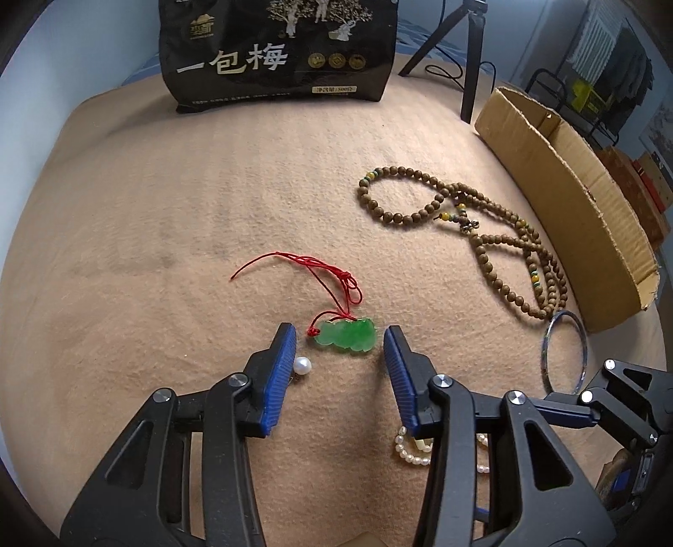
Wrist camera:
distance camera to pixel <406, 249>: 15.4 centimetres
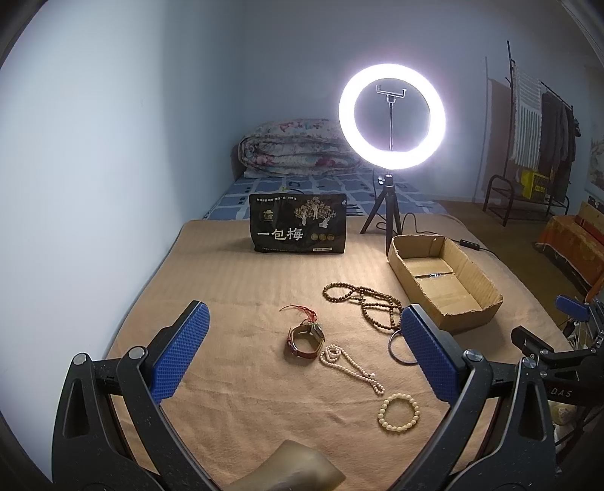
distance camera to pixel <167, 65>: 45.8 centimetres
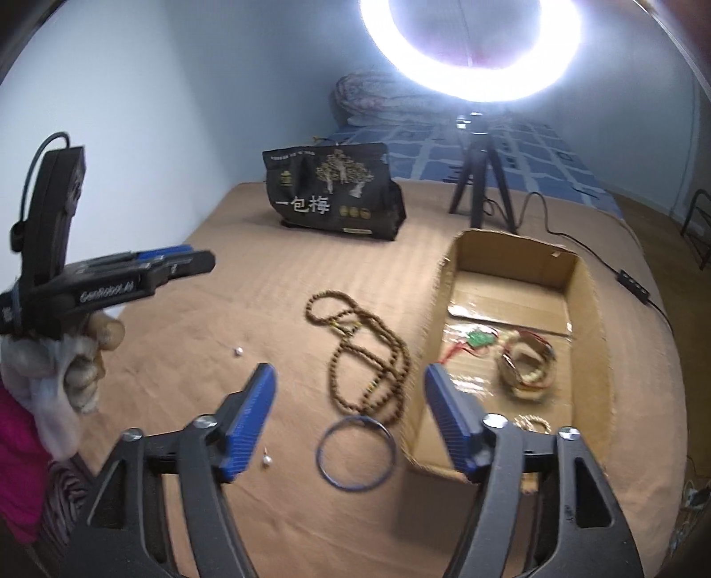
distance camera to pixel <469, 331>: 27.4 centimetres
